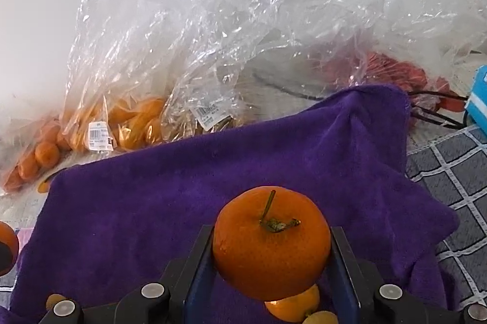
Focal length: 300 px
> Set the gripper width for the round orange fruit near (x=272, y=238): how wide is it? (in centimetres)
4.1
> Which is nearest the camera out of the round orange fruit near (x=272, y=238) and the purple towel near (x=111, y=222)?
round orange fruit
